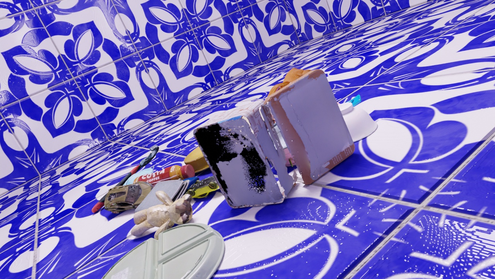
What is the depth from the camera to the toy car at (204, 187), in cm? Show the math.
Edge pixels: (187, 193), (213, 177)
True size parallel to the image plane ≈ 7.1 cm
Size in the image = √((213 − 187)² + (193 − 177)²) = 31 px
Focal length ≈ 350 px
Distance = focal length × true size ÷ size in the image = 350 × 7.1 ÷ 31 = 80.2 cm
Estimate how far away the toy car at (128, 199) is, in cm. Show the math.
Edge pixels: (104, 198), (152, 188)
True size parallel to the image plane ≈ 12.6 cm
Size in the image = √((152 − 104)² + (198 − 188)²) = 49 px
Distance = focal length × true size ÷ size in the image = 350 × 12.6 ÷ 49 = 90.0 cm
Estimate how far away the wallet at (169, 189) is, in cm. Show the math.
Edge pixels: (135, 211), (188, 181)
True size parallel to the image plane ≈ 14.3 cm
Size in the image = √((188 − 135)² + (211 − 181)²) = 61 px
Distance = focal length × true size ÷ size in the image = 350 × 14.3 ÷ 61 = 82.0 cm
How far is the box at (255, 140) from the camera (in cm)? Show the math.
Edge pixels: (213, 174), (341, 113)
True size parallel to the image plane ≈ 25.7 cm
Size in the image = √((341 − 213)² + (174 − 113)²) = 142 px
Distance = focal length × true size ÷ size in the image = 350 × 25.7 ÷ 142 = 63.3 cm
